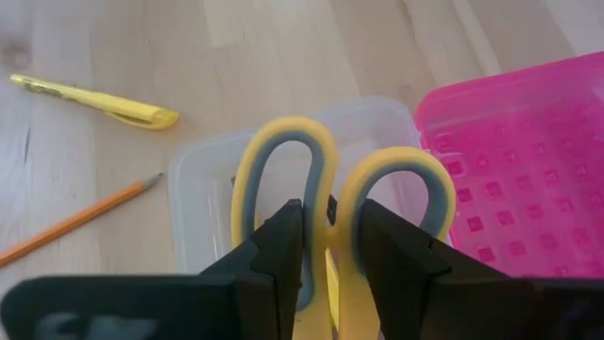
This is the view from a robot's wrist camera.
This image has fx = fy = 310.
- How far does the arm still need to advance before the fingertips are even with the supply box @ (x=204, y=189)?
(A) 3.2in
(B) 1.9in
- A
- What's the left-right separation from the fingertips to the supply box @ (x=204, y=189)?
(A) left by 2.8in
(B) right by 2.8in
- A
